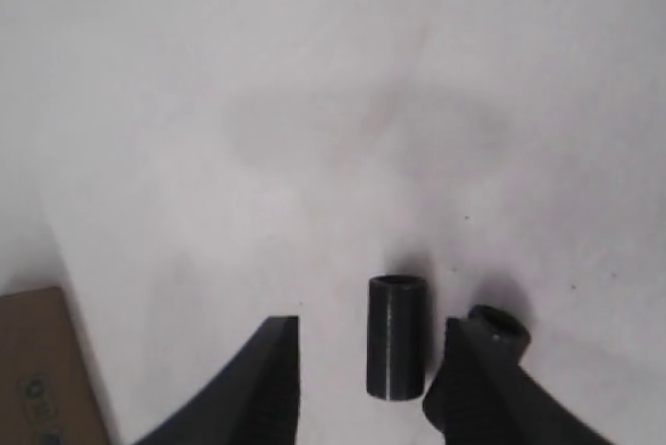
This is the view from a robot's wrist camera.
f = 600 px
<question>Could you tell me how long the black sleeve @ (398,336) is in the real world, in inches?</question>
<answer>1.4</answer>
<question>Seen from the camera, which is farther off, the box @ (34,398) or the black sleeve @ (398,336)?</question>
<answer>box</answer>
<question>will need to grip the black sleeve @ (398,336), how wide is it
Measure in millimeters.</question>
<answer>21</answer>
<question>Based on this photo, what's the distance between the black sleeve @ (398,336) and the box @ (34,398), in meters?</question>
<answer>0.158</answer>
